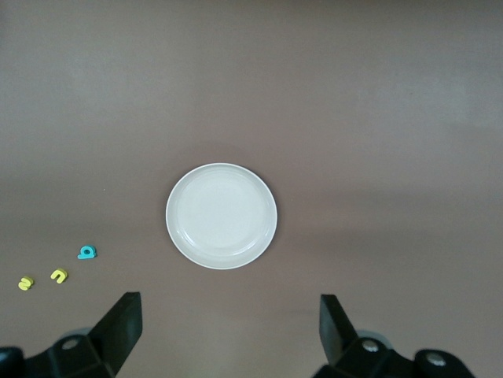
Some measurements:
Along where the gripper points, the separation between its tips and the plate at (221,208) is 0.40 m.
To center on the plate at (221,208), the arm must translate left.
